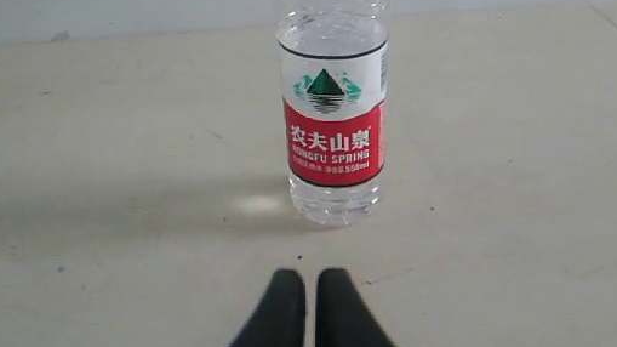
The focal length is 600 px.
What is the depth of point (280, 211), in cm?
40.6
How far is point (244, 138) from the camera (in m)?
0.484
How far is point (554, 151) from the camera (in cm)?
44.9
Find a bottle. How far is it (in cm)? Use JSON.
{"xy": [331, 0], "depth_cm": 31.3}
